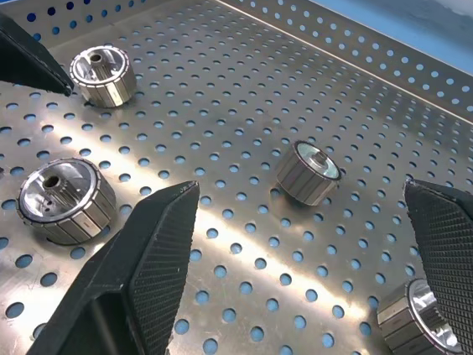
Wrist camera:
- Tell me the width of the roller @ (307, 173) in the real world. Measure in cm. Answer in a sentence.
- The roller @ (307, 173) measures 3.7 cm across.
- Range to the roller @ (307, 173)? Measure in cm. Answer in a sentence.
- Looking through the camera, the roller @ (307, 173) is about 20.4 cm away.
